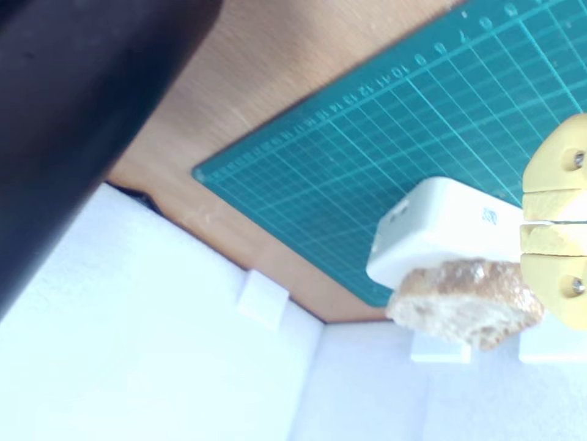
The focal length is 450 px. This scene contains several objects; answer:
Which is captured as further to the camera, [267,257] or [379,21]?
[267,257]

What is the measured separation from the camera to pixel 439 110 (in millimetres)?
351

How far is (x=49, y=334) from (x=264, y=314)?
30.3 centimetres

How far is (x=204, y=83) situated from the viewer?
415mm

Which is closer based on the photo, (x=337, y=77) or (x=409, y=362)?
(x=337, y=77)

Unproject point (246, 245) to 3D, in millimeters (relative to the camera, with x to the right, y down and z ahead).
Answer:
(-70, 37, 664)

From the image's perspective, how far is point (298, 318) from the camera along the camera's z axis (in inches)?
29.40

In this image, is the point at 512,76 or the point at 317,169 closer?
the point at 512,76

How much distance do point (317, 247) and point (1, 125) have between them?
45.0 cm

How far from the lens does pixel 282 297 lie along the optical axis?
0.72 m

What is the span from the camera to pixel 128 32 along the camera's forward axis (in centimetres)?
20.7

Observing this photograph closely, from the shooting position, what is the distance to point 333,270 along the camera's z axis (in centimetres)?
62.2

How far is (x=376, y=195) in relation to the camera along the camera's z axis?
0.46m

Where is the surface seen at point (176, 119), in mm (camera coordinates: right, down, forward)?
(-123, -106, 472)

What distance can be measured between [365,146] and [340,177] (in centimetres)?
5.3

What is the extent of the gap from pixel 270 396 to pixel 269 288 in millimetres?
162

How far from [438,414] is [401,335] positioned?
0.13m

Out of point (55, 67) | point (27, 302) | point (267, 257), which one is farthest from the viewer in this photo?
point (267, 257)

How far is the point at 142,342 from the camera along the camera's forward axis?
22.86 inches

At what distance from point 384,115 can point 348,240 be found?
20.6 centimetres

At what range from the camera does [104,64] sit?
0.20m

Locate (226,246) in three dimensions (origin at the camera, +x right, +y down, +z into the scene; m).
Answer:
(-0.102, 0.039, 0.680)

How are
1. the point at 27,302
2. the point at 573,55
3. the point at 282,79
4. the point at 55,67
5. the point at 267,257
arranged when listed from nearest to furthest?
the point at 55,67 < the point at 573,55 < the point at 282,79 < the point at 27,302 < the point at 267,257
